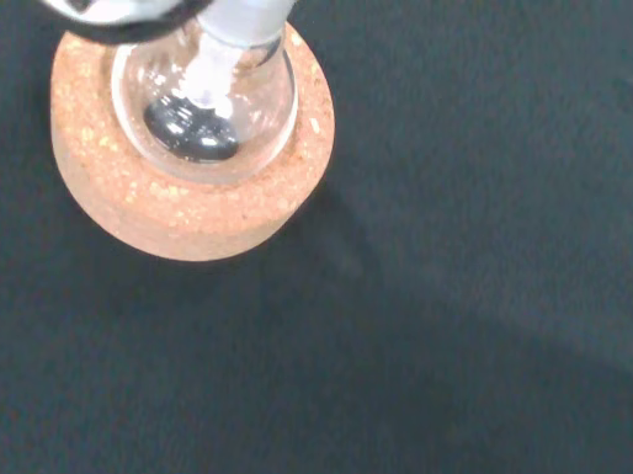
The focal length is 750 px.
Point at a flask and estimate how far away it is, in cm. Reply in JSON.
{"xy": [205, 105], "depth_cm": 19.6}
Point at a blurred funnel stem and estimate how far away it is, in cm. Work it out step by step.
Location: (237, 19)
Edge pixels: (201, 24), (283, 24)
Span in the image = 283 - 201 = 82 px
Actual span: about 1.8 cm
Distance = focal length * actual span / span in the image = 750 * 1.8 / 82 = 16.5 cm
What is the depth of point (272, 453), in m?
0.227
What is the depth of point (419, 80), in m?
0.279
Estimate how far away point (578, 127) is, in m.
0.304
